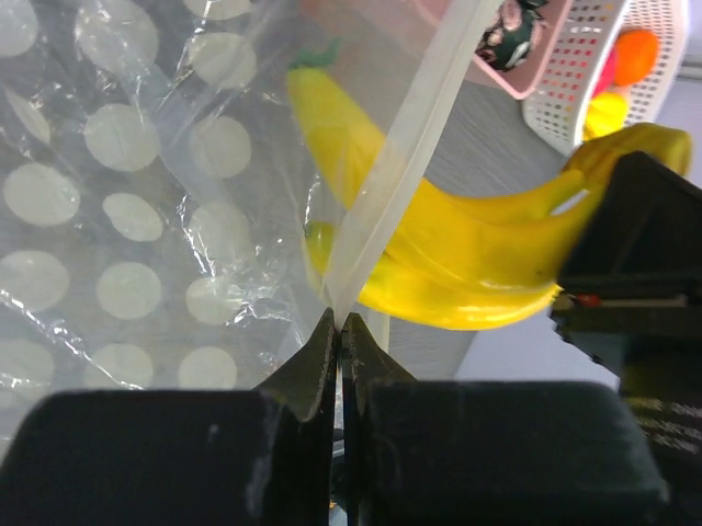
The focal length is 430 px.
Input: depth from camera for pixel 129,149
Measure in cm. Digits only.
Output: 26.0
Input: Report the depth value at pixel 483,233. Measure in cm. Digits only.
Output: 18.6
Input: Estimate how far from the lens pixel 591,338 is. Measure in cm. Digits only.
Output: 15.3
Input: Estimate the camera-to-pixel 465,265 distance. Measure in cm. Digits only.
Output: 18.2
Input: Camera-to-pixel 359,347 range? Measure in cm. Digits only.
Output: 10.8
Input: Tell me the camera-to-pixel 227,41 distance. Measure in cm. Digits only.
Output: 26.0
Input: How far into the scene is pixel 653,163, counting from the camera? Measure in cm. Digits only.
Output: 18.6
